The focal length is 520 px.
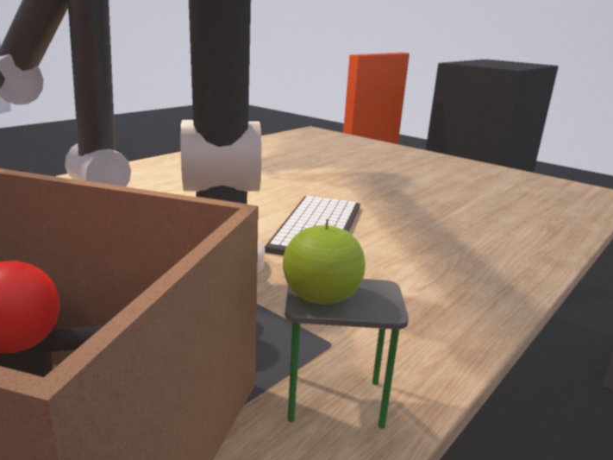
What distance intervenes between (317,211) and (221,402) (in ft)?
2.122

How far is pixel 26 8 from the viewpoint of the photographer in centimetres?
70.4

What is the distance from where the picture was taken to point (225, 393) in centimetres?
50.2

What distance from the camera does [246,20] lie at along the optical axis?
691 mm

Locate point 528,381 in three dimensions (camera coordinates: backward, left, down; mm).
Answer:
(-1709, -717, 492)

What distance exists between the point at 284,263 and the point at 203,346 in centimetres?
11.7

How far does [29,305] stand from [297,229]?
0.606 metres

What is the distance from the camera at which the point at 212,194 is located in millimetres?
791

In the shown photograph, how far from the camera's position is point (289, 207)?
3.819 feet

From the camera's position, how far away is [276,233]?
3.237 feet

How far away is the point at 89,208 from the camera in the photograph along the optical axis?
0.556 m

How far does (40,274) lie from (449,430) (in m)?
0.438

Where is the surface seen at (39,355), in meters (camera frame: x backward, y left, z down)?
(-0.519, 0.270, 0.126)

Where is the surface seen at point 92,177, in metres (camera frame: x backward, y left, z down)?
(-0.751, 0.311, -0.076)

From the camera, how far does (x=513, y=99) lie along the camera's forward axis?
270.1 centimetres

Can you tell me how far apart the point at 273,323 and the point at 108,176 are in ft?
1.073

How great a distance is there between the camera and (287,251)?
1.648 ft
